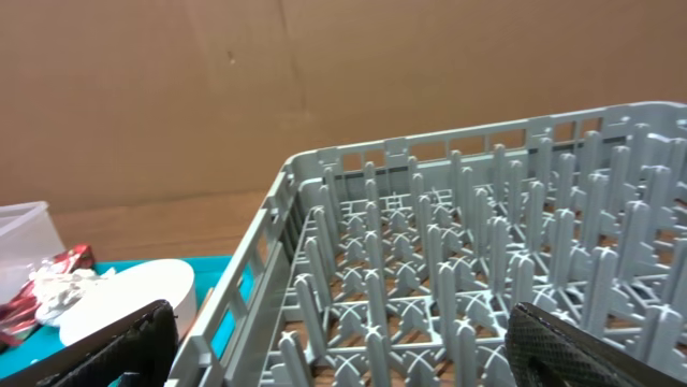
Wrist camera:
Query: What lateral correction lines the TCP up with the teal tray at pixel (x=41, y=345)? A rough figure will do.
Result: left: 32 cm
Query: Still short of the teal tray after the jaws advance 40 cm straight ahead? Return a boolean.
Result: false
